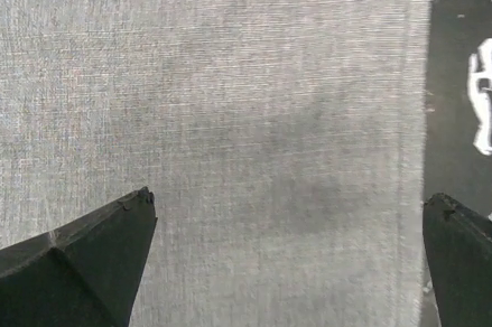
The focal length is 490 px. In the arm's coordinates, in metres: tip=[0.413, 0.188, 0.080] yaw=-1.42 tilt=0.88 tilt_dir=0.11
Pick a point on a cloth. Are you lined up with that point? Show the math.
Cloth: at (115, 31)
Spot straight below the gripper: (282, 186)
Offset right in the image ≈ -0.070 m
Offset up in the image ≈ 0.066 m
Image right, in the arm's axes = (cos(yaw), sin(yaw)) = (cos(-1.42), sin(-1.42)) = (0.150, -0.989)
Image up, in the arm's axes = (-sin(yaw), cos(yaw)) = (0.989, 0.150)
Move = offset right × image right + offset up × image up = -0.070 × (0.150, -0.989) + 0.066 × (0.989, 0.150) = (0.055, 0.079) m
Target = tip + move = (0.413, 0.188) + (0.055, 0.079) = (0.468, 0.267) m
Distance to move = √(0.055² + 0.079²) = 0.096 m
Lined up (within 0.02 m)? 0.096 ≥ 0.02, so no
